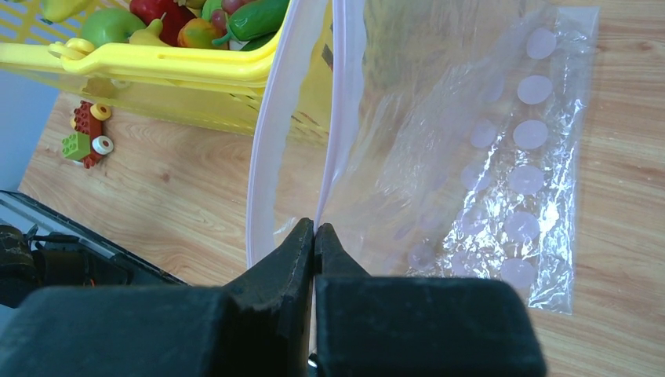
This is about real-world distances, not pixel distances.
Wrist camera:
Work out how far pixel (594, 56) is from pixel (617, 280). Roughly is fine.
Measured point to point, pixel (594, 56) and pixel (617, 280) are 200 mm apart.
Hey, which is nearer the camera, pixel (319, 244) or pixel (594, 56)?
Comparing pixel (319, 244) with pixel (594, 56), the nearer to the camera is pixel (319, 244).
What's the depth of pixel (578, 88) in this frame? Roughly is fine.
Pixel (578, 88) is at a depth of 307 mm.
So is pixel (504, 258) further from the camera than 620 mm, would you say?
No.
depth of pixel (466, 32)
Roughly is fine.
The scene depth at pixel (466, 32) is 318 mm.
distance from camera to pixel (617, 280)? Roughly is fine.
Along the camera's viewing axis, pixel (617, 280) is 268 mm out.
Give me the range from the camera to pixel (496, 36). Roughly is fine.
The distance from the camera to pixel (496, 36) is 323 mm.
